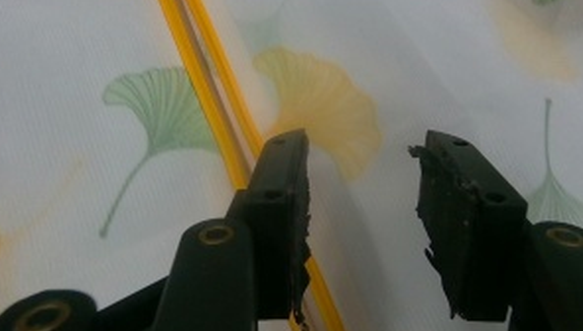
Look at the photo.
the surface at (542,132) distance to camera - 15 cm.
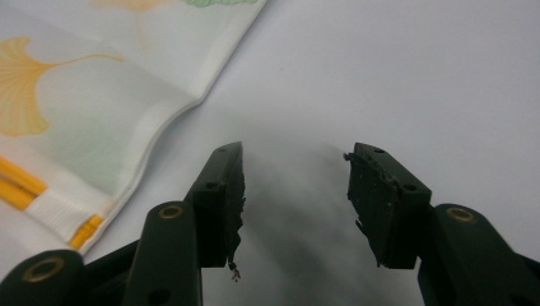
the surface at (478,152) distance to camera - 13 cm.
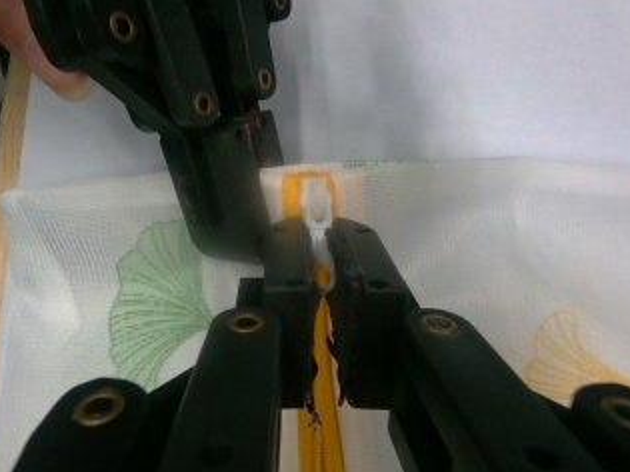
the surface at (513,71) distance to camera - 18 cm.
